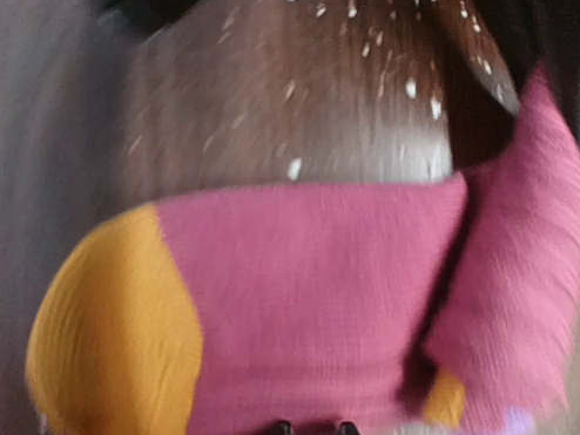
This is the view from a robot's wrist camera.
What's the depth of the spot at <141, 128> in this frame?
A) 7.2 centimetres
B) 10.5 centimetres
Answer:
B
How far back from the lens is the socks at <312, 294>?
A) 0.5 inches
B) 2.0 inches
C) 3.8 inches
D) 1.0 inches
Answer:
C
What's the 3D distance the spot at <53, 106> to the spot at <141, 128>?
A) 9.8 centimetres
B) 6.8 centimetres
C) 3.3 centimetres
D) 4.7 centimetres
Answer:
C
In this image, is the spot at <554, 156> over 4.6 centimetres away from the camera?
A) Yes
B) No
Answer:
A
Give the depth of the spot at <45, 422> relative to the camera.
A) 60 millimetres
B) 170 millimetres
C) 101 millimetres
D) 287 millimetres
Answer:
C
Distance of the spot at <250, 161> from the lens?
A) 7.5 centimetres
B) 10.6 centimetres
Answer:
B
